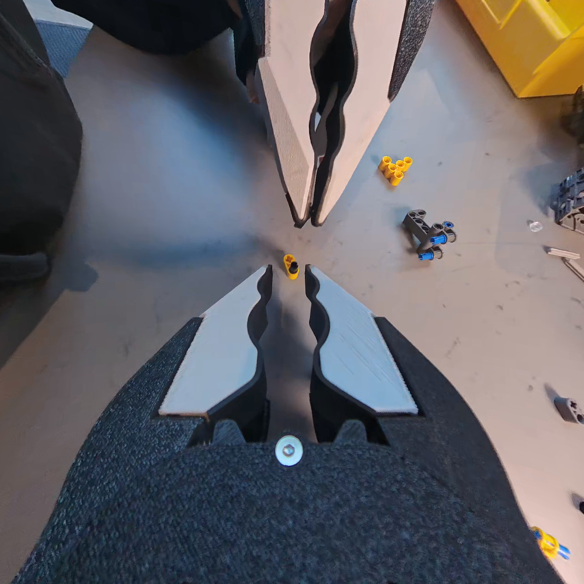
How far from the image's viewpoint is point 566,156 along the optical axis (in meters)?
0.229

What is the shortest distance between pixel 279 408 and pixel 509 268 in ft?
0.650

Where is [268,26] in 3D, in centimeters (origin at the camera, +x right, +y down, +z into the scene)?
(-0.9, -10.3, 9.5)

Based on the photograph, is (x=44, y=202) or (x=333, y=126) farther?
(x=44, y=202)

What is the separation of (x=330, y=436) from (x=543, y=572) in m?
0.108

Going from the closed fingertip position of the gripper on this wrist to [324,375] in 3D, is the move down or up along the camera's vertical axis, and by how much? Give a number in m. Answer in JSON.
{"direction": "down", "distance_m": 0.039}

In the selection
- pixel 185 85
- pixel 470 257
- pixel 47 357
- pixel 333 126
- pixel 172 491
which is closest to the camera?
pixel 172 491

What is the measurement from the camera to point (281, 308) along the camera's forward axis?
0.160 metres

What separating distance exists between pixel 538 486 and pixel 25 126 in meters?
0.362

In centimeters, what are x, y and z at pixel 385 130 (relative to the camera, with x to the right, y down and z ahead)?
(8.3, -14.3, 21.7)

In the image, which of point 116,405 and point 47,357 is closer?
point 116,405

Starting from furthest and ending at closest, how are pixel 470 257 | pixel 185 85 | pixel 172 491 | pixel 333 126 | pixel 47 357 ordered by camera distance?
1. pixel 185 85
2. pixel 470 257
3. pixel 47 357
4. pixel 333 126
5. pixel 172 491

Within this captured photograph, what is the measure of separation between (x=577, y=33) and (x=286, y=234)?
10.83 inches

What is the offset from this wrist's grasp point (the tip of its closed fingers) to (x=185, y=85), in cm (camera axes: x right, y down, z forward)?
(-9.1, -16.2, 5.6)

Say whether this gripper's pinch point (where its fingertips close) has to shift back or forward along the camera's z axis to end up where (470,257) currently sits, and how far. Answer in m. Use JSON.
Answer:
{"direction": "forward", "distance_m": 0.034}

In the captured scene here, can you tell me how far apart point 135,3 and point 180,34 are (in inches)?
1.50

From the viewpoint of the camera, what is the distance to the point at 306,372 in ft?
0.491

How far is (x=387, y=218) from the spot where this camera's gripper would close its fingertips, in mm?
93

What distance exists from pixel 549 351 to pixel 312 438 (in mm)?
175

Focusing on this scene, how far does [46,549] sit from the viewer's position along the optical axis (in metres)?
0.042

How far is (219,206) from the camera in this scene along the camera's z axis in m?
0.178

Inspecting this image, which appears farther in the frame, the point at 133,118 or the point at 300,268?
the point at 133,118

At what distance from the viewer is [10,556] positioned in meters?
0.112

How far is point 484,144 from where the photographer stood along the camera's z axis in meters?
0.224

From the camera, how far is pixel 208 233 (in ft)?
0.560

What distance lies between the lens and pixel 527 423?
0.504 feet

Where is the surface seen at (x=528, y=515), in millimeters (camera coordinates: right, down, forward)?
(134, 126, 139)
